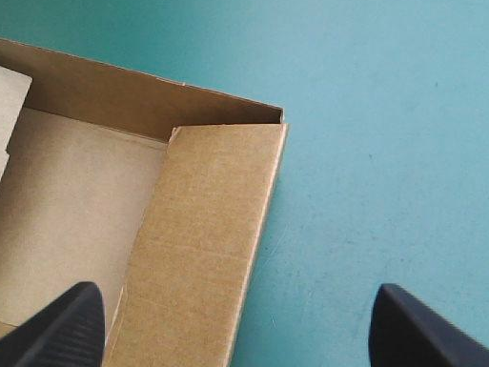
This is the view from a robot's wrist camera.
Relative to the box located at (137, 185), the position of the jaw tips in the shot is lower.
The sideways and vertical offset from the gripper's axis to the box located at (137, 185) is 8.1 cm to the left and 6.3 cm down.
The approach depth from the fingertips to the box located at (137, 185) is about 27.2 cm.
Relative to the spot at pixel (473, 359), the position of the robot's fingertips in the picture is higher.
